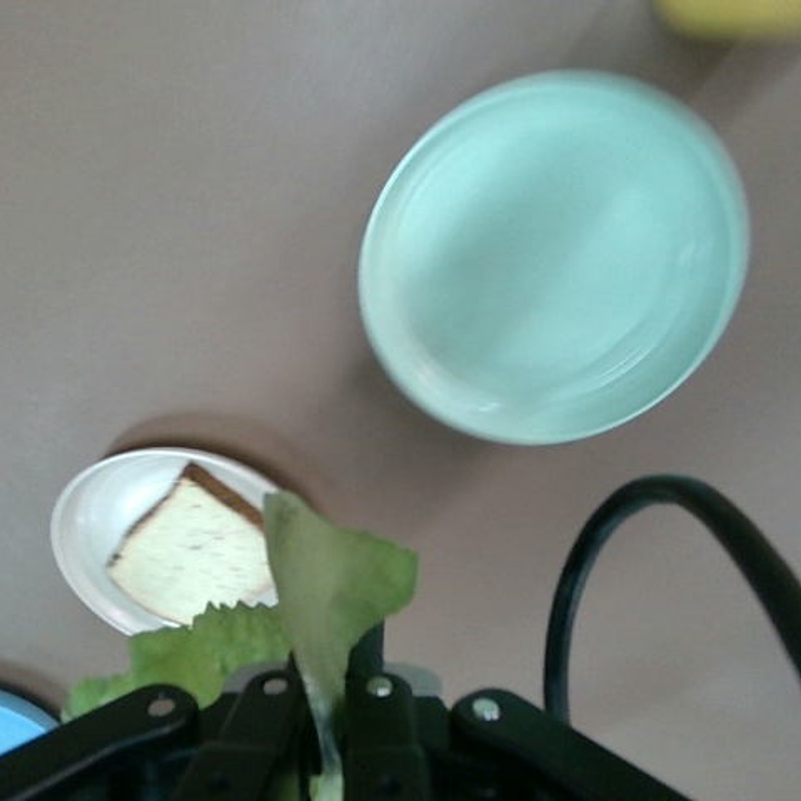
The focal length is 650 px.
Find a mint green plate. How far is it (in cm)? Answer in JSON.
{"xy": [554, 257], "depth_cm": 35.6}
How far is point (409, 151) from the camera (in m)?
0.339
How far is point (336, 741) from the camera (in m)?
0.116
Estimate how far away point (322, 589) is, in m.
0.142
